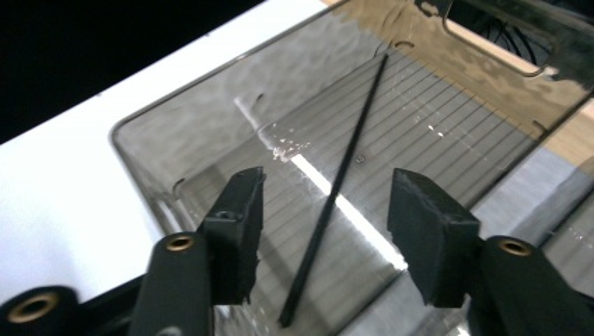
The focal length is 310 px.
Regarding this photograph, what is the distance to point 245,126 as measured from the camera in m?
0.241

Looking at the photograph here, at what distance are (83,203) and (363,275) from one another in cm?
22.1

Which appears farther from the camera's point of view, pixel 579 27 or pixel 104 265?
pixel 104 265

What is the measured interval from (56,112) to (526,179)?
1.443 feet

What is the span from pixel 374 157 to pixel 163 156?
153 millimetres

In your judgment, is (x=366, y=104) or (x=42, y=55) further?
(x=42, y=55)

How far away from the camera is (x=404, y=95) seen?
259 mm

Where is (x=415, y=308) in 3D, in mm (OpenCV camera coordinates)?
(71, 83, 180)

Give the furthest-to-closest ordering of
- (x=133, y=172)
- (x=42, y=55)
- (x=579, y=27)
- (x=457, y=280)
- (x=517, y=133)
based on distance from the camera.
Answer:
(x=42, y=55)
(x=517, y=133)
(x=579, y=27)
(x=133, y=172)
(x=457, y=280)

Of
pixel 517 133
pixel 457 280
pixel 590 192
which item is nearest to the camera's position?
pixel 457 280

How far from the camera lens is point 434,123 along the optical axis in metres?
0.243

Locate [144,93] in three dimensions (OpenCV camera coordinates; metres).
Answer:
(-0.146, -0.074, 0.293)

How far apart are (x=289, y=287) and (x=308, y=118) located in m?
0.135

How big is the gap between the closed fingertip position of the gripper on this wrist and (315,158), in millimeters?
126

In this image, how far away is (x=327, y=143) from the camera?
24.2cm

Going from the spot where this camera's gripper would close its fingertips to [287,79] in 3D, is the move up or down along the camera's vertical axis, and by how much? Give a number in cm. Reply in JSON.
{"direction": "up", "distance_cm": 7.8}

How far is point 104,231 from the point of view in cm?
22.7

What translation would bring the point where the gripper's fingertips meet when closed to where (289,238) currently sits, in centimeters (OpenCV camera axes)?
(-1.3, 3.9, 9.6)

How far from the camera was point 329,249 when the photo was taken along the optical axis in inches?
7.97

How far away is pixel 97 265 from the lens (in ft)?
0.704

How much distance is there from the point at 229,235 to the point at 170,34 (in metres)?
0.348

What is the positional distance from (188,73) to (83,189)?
0.142 m

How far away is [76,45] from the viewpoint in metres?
0.318

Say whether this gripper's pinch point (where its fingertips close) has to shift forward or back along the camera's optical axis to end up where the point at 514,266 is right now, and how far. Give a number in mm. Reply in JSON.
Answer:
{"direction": "back", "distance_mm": 53}

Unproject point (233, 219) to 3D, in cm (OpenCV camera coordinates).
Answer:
(-1.4, 1.2, 7.1)

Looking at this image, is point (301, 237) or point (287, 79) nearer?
point (301, 237)

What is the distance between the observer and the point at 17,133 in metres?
0.316
